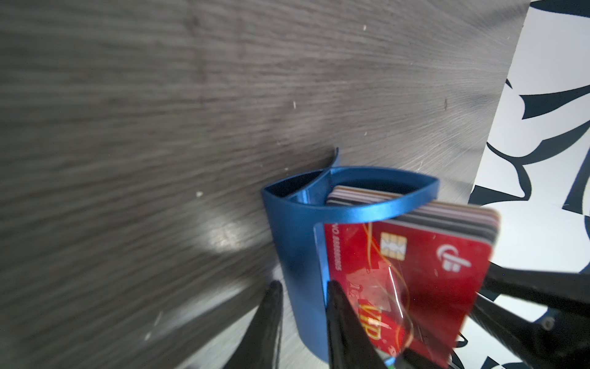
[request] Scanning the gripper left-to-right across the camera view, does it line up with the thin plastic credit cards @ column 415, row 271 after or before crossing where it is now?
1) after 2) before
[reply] 1)
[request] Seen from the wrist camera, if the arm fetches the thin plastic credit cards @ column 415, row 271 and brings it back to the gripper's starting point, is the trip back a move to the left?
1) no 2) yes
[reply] 2)
